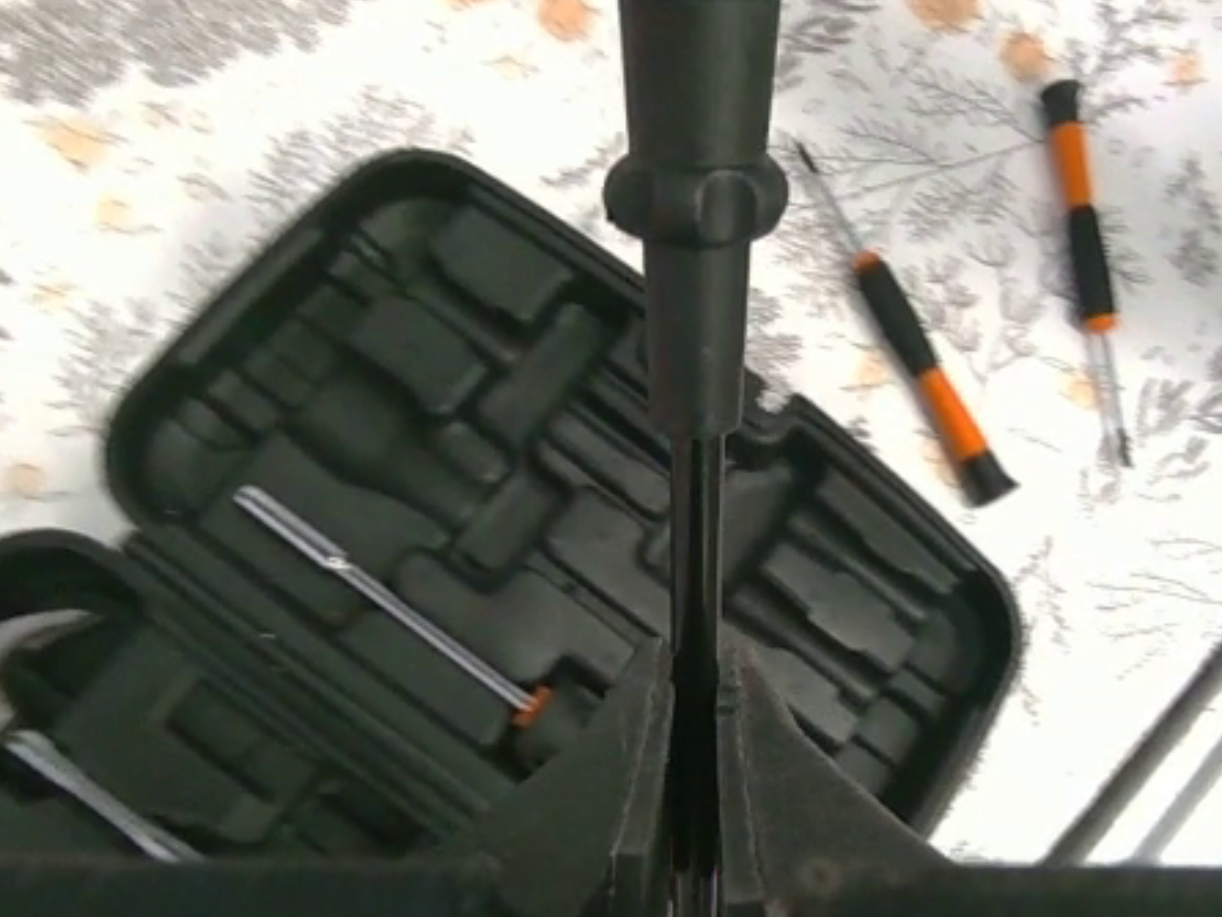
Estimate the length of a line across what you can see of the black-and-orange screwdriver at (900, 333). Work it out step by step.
Physical size: about 14.3 cm
Edges: (794, 148), (995, 497)
Apparent size = sqrt((995 - 794)^2 + (497 - 148)^2) = 403 px
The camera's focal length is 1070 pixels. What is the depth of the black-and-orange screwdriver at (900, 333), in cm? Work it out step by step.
Depth = focal length * physical size / apparent size = 1070 * 14.3 / 403 = 38.0 cm
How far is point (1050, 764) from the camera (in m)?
0.35
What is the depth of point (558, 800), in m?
0.09
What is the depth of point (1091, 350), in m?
0.38
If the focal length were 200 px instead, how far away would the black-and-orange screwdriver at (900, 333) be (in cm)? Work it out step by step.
Depth = focal length * physical size / apparent size = 200 * 14.3 / 403 = 7.1 cm
